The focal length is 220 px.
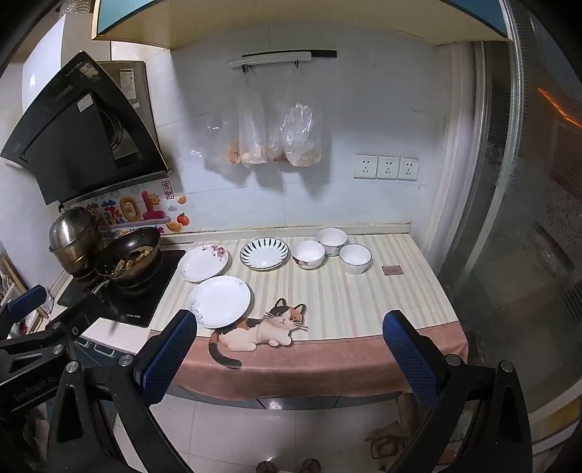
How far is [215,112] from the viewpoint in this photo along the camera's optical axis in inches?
22.67

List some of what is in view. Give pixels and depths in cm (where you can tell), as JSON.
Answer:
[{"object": "flower-print plate", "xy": [204, 263], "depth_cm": 82.4}, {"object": "plain white plate", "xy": [219, 300], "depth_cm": 67.7}, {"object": "blue-striped plate", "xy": [264, 253], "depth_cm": 85.4}, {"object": "glass door", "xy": [527, 218]}]

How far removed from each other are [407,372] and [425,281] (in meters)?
0.722

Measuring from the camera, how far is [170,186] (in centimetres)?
78.9

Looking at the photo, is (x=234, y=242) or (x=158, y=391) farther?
(x=234, y=242)

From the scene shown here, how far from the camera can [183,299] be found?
685 millimetres

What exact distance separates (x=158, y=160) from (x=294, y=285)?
62.5 centimetres

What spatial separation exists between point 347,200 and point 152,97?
83.7 cm

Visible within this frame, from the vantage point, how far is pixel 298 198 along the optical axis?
0.830 metres

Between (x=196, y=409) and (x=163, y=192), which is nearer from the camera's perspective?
(x=163, y=192)

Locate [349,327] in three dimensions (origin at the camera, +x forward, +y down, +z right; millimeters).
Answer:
(579, 218, 160)

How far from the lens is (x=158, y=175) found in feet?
2.179

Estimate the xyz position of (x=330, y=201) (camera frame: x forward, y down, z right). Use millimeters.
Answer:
(832, -174, 149)

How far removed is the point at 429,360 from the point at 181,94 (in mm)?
859

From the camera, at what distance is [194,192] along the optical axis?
81.0cm

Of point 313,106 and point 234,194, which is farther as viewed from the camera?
point 234,194

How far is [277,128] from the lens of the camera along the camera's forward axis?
0.597 metres

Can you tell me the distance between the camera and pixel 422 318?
0.566 m
